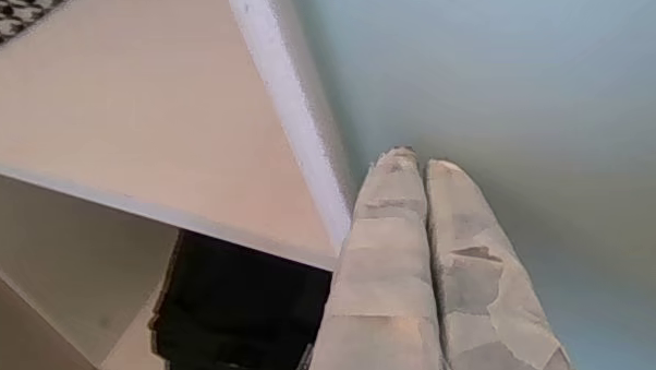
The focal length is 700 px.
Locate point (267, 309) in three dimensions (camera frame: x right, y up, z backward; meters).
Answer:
(-0.072, -0.150, -0.838)

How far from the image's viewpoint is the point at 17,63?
2.050 ft

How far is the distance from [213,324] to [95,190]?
401 mm

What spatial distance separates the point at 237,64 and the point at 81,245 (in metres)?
0.470

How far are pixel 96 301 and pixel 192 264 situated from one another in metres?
0.150

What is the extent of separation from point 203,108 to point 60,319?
511mm

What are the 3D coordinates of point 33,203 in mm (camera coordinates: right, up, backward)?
(-343, -22, -825)

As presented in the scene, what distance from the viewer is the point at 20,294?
839 millimetres

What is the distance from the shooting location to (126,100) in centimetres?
54.0

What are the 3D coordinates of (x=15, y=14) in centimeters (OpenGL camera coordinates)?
(-28.5, 15.5, -65.6)

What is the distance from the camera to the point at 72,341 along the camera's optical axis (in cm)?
91.6

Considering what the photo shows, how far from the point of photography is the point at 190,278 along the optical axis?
2.950ft

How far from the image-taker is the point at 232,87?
514 mm

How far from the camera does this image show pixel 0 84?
2.001ft

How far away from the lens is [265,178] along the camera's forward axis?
0.441 meters

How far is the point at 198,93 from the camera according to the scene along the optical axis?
0.522 metres
